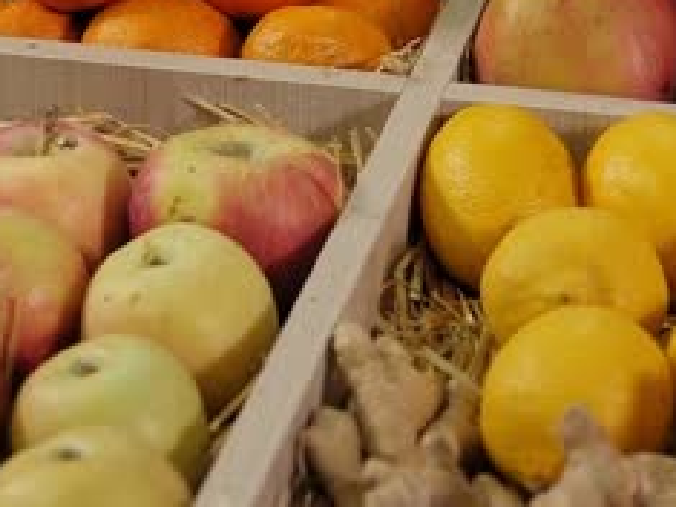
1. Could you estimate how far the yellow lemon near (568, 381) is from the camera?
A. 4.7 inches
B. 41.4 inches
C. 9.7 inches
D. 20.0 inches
B. 41.4 inches
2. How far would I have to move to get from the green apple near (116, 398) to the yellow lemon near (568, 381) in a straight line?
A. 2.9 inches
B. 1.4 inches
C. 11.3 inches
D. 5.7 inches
D. 5.7 inches
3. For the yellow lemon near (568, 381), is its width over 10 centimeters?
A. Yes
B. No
B. No
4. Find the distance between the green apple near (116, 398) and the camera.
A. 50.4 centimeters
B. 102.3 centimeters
B. 102.3 centimeters
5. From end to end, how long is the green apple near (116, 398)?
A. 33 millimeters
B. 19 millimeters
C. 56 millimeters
C. 56 millimeters
